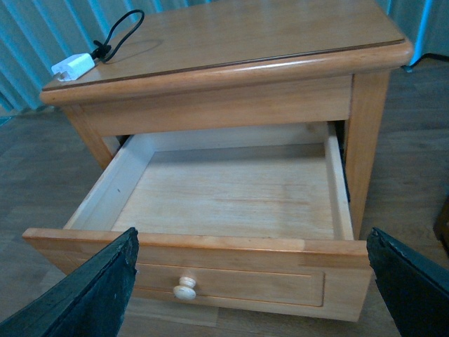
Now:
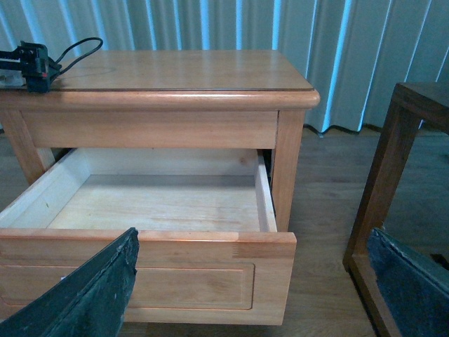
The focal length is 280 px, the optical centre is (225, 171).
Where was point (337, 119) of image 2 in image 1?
[432, 45]
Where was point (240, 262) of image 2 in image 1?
[308, 270]
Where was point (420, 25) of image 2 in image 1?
out of view
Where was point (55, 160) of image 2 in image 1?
[120, 144]
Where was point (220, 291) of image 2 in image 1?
[287, 291]
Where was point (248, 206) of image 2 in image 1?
[317, 182]
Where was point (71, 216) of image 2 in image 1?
[141, 198]
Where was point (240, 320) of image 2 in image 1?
[310, 314]
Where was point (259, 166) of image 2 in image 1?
[330, 139]
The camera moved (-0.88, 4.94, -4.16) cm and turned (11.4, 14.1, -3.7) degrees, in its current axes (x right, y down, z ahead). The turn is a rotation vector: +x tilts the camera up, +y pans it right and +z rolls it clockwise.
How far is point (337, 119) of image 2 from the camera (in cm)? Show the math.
In image 1: (432, 45)
Lens distortion: small
With the camera's turn undone = (432, 45) rotated by (-11.4, -14.1, 3.7) degrees = (337, 128)
Parallax in y = 128 - 119 = 9 px, too small to triangulate
Depth: about 133.4 cm
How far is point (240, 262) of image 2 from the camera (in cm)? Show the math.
In image 1: (308, 270)
Lens distortion: small
With the camera's turn undone = (308, 270) rotated by (-11.4, -14.1, 3.7) degrees = (232, 336)
Parallax in y = 336 - 262 = 74 px
Pixels from centre = 336 - 171 = 165 px
Depth = (focal length * move down - pixels from centre * move ahead) / parallax = (280 * 4.94 - 165 * (-4.16)) / 74 = (1383.2 - (-686.4)) / 74 = 2069.6 / 74 = 28.0 cm
